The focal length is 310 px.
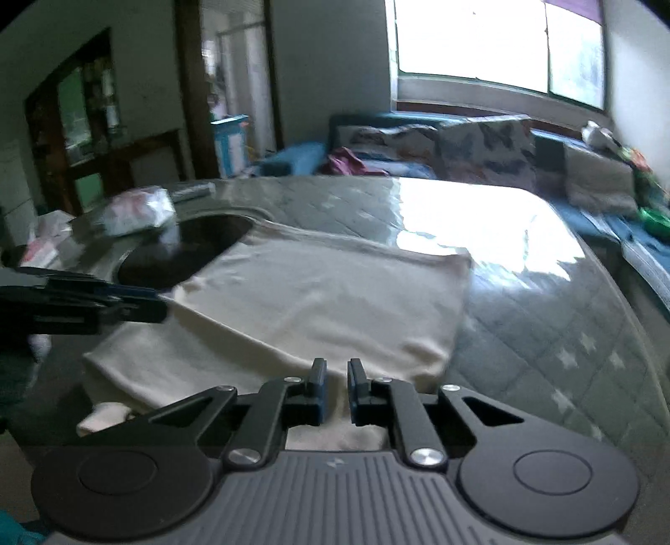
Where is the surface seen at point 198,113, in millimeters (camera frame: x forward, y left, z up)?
(2126, 1150, 1476)

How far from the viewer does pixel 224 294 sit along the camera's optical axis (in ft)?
1.01

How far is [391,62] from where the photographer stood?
5.487 feet

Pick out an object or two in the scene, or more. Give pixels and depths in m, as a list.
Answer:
- grey quilted table [544,318]: 0.254 m

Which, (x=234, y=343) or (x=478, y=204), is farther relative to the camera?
(x=478, y=204)

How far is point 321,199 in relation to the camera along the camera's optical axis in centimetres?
53.8

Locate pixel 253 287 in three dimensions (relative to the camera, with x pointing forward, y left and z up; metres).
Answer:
(0.315, 0.085, 0.002)

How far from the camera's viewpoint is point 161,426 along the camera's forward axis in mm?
62

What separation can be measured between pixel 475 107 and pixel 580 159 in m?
0.94

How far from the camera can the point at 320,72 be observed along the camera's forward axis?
5.692ft

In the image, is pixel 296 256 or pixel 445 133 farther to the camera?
pixel 445 133

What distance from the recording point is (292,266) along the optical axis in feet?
1.13

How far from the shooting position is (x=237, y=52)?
3.29 metres

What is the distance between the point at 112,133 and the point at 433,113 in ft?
9.01

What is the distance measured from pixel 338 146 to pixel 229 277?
5.630ft

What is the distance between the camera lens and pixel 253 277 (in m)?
0.33

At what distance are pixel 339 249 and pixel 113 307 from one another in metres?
0.26
